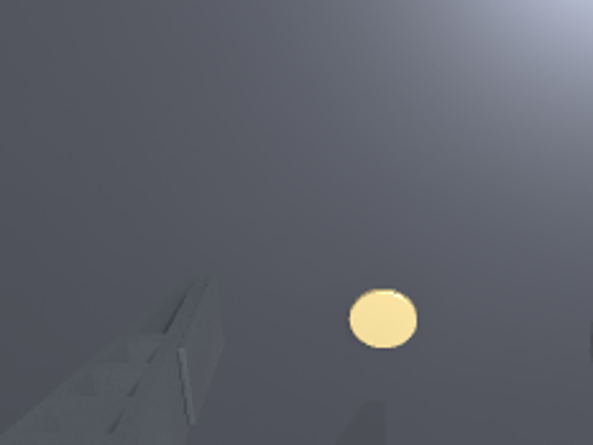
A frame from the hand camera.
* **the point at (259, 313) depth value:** 25 centimeters
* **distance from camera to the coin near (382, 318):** 25 centimeters
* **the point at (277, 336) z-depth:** 26 centimeters
